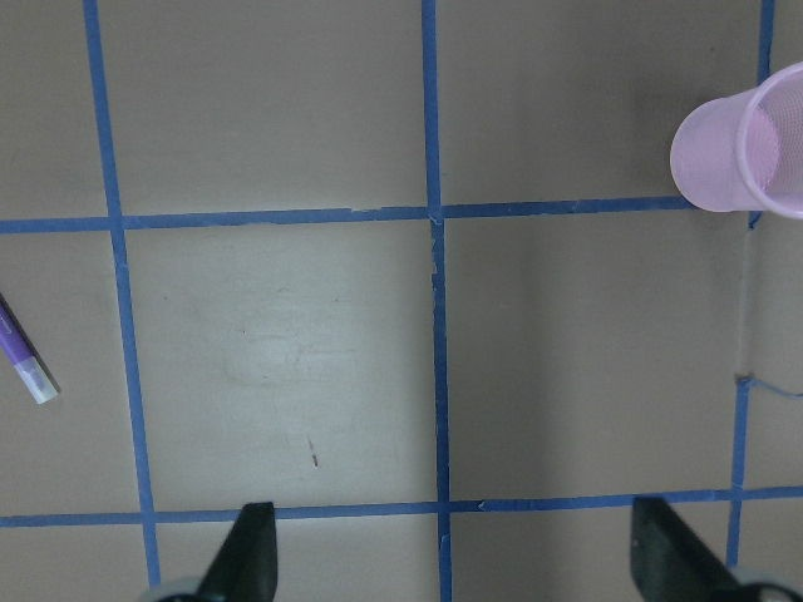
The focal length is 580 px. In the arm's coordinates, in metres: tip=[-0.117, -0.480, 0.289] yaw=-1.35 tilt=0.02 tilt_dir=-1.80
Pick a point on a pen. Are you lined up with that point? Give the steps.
Pen: at (20, 356)
Going straight down, the gripper lands at: (416, 330)
Error right in the image ≈ -0.303 m
Error up in the image ≈ -0.011 m
Image right, in the arm's axes = (cos(yaw), sin(yaw)) = (cos(-1.35), sin(-1.35)) = (0.219, -0.976)
Image up, in the arm's axes = (-sin(yaw), cos(yaw)) = (0.976, 0.219)
Move = error right * image right + error up * image up = -0.303 * (0.219, -0.976) + (-0.011) * (0.976, 0.219) = (-0.077, 0.293) m
Target = tip + move = (-0.117, -0.480) + (-0.077, 0.293) = (-0.194, -0.187) m
Distance to move = sqrt((-0.077)^2 + 0.293^2) = 0.303 m
Lined up (within 0.02 m)? 0.303 >= 0.02, so no
